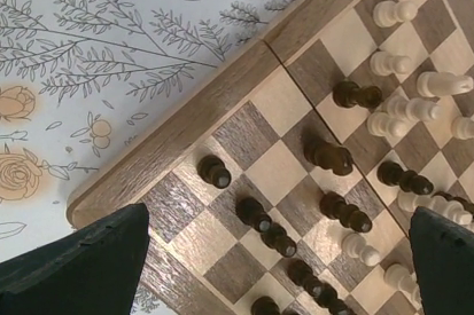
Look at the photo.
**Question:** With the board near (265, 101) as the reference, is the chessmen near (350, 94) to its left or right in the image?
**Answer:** Right

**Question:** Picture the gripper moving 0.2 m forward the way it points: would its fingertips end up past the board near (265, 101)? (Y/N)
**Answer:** Y

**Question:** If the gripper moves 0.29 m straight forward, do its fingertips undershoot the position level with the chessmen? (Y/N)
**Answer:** N

